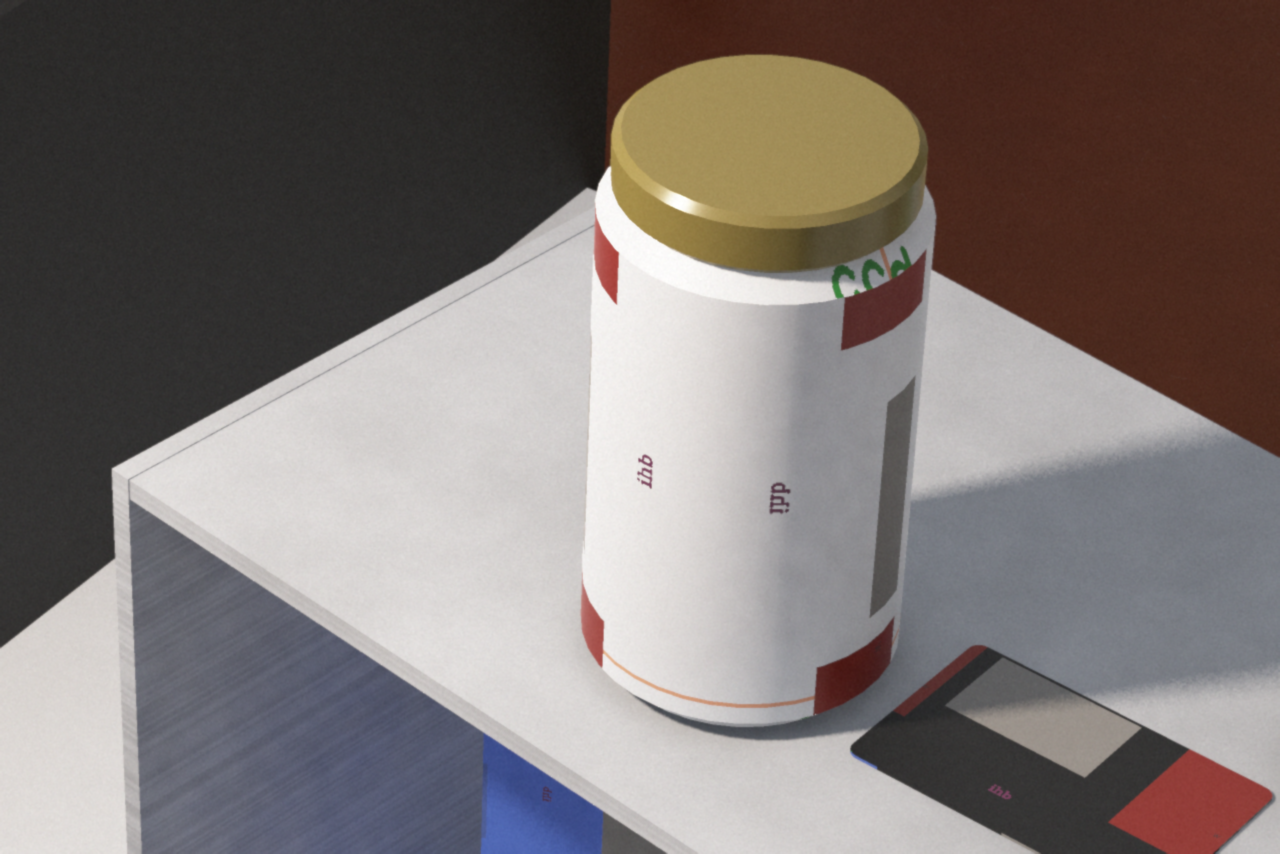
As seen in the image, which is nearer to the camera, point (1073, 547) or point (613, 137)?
point (613, 137)

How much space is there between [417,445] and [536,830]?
0.376 feet

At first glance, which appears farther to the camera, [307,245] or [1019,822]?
[307,245]

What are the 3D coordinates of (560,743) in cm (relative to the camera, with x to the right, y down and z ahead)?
(-1.9, 7.4, 107.9)

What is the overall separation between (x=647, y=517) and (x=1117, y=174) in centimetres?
239.8

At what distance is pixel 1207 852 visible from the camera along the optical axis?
1.05 metres

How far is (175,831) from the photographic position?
1.24m

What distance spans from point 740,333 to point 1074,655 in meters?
0.15

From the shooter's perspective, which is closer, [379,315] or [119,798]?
[119,798]

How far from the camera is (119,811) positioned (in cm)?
145.4

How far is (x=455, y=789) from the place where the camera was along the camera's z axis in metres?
1.33

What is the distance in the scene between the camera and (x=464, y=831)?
1341 mm

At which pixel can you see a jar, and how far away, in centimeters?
[754, 388], 102.1 centimeters

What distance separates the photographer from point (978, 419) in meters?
1.19

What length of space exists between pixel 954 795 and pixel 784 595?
63 mm

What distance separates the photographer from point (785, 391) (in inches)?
40.21

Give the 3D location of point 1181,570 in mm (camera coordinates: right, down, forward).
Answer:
(135, 36, 1141)

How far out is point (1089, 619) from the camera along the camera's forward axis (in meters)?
1.12
